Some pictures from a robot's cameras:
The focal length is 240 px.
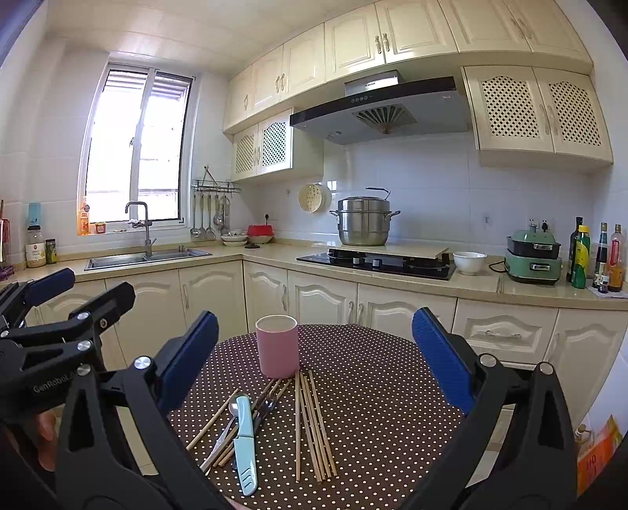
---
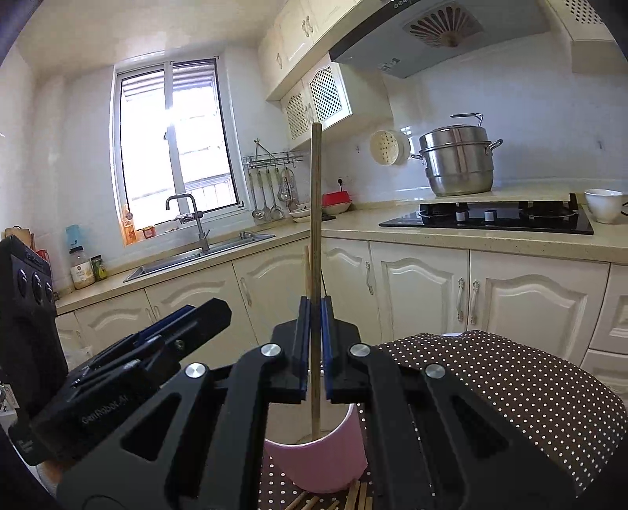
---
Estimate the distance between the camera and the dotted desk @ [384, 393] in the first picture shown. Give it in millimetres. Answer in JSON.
{"value_mm": 370}
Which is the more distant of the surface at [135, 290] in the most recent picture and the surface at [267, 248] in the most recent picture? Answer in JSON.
{"value": "surface at [267, 248] in the most recent picture"}
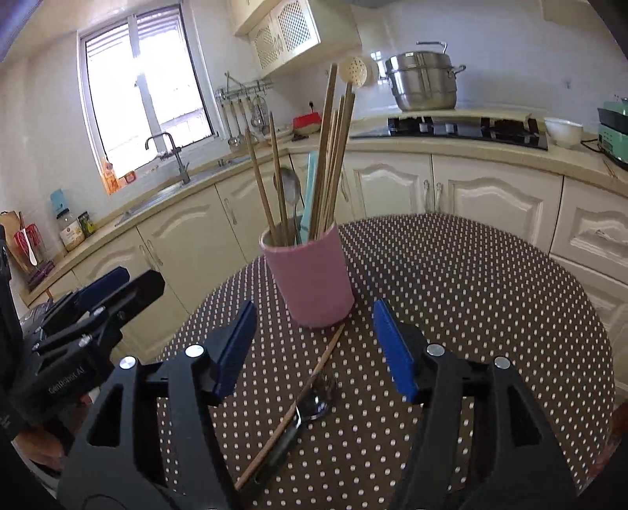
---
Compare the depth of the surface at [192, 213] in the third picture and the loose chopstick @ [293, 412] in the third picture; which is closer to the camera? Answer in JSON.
{"value": "loose chopstick @ [293, 412] in the third picture"}
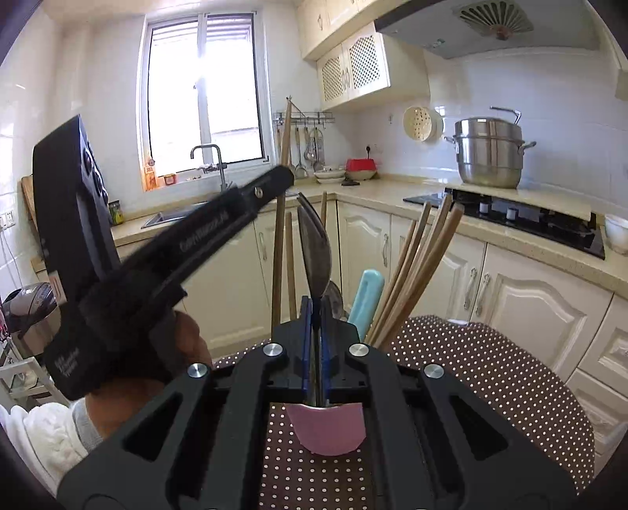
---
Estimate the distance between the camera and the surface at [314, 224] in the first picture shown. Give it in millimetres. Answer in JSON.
{"value_mm": 1701}
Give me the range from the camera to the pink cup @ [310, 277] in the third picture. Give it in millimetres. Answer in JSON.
{"value_mm": 215}
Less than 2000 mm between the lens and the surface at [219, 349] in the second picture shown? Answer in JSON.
{"value": true}
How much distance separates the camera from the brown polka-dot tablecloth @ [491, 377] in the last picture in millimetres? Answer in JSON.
{"value_mm": 211}
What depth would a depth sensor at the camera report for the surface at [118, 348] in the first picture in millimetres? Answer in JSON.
{"value_mm": 819}
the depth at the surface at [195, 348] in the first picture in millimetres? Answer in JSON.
{"value_mm": 82}
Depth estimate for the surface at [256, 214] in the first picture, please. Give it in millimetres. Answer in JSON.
{"value_mm": 2105}
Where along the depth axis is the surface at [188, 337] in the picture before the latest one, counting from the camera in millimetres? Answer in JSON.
{"value_mm": 271}
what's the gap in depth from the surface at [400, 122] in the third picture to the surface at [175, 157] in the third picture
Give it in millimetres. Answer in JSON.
{"value_mm": 403}
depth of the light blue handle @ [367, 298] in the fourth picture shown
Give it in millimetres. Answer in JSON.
{"value_mm": 179}
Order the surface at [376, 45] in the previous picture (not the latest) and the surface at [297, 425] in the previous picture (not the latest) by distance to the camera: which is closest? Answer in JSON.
{"value": "surface at [297, 425] in the previous picture (not the latest)"}
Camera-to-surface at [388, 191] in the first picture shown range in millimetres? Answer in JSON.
{"value_mm": 1324}
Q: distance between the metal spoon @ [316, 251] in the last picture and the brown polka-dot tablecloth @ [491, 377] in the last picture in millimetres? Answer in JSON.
{"value_mm": 286}
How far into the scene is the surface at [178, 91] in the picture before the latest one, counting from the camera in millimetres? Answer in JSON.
{"value_mm": 1185}
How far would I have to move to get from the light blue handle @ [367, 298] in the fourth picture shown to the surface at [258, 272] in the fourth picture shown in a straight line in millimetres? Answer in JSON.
{"value_mm": 1016}
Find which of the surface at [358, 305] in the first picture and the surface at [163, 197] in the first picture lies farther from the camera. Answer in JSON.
{"value": "surface at [163, 197] in the first picture"}
